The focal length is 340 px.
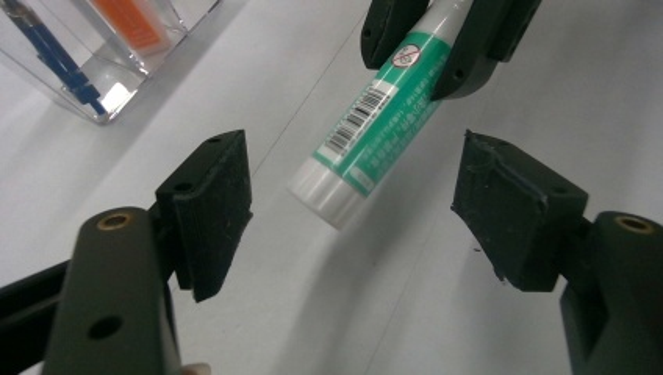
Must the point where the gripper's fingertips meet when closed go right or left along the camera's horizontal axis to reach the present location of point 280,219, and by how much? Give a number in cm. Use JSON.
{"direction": "left", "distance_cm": 2.9}

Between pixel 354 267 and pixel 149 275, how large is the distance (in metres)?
0.101

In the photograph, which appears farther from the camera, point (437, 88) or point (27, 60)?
point (27, 60)

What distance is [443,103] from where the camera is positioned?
0.181m

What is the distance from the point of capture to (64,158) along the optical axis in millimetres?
201

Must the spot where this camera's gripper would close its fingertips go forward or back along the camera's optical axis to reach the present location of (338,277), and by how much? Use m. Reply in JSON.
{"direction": "forward", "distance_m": 0.042}

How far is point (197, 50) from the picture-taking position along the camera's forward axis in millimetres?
224

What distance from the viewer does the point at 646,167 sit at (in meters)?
0.152

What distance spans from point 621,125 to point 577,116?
0.019 meters

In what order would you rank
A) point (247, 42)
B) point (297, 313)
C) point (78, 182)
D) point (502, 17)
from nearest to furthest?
1. point (502, 17)
2. point (297, 313)
3. point (78, 182)
4. point (247, 42)

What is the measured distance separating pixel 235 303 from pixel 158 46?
0.173 m

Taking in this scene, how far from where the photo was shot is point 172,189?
78 mm

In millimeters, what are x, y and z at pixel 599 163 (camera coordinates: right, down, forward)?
(124, -11, 156)

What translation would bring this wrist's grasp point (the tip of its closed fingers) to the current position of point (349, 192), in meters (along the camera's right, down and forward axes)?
(0.001, 0.006, 0.004)

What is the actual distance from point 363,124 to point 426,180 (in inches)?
2.55

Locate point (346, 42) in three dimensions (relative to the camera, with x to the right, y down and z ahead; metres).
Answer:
(0.009, -0.090, 0.209)

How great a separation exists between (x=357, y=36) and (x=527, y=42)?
0.321 ft

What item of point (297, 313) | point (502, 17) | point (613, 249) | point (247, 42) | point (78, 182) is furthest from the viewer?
point (247, 42)

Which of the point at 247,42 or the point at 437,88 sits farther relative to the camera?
the point at 247,42

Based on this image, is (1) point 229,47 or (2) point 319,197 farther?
(1) point 229,47

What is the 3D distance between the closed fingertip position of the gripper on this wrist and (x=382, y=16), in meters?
0.059

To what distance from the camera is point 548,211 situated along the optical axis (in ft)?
0.242

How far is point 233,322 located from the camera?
0.147 meters

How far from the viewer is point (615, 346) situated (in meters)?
0.055

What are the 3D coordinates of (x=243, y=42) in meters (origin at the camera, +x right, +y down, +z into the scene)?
(-0.058, -0.095, 0.222)

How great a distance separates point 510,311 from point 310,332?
0.267 feet

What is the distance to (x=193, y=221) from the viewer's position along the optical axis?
0.078 meters
